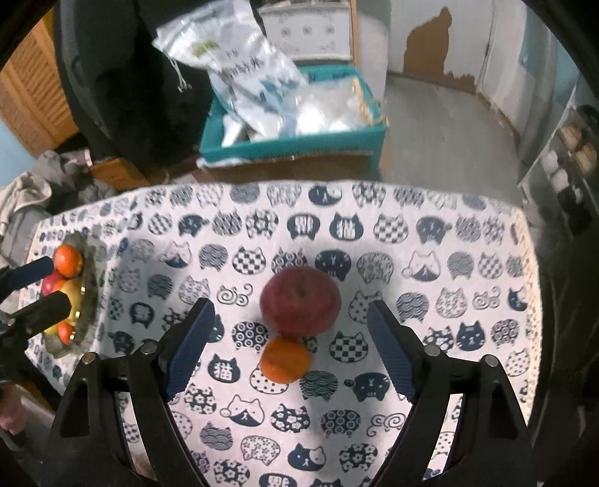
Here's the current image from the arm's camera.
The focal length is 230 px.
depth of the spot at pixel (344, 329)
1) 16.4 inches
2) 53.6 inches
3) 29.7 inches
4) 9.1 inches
4
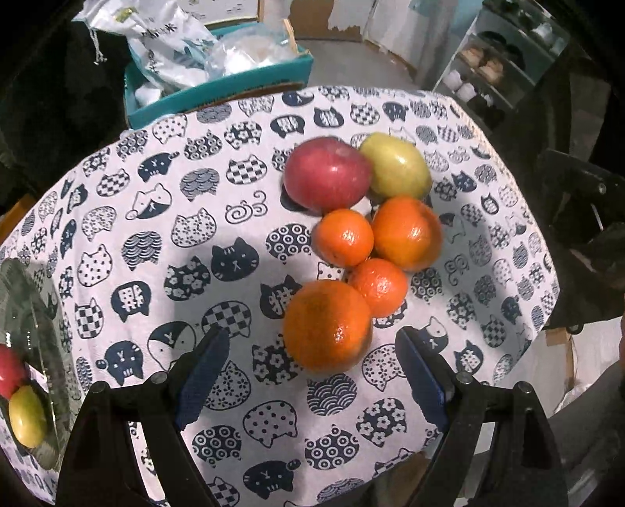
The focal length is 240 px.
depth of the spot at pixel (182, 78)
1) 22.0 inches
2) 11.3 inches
2
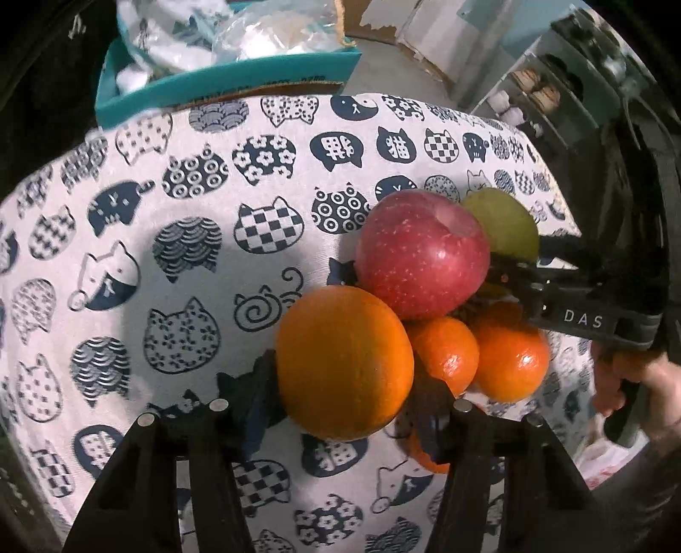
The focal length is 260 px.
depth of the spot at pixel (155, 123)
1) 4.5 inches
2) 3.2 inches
1
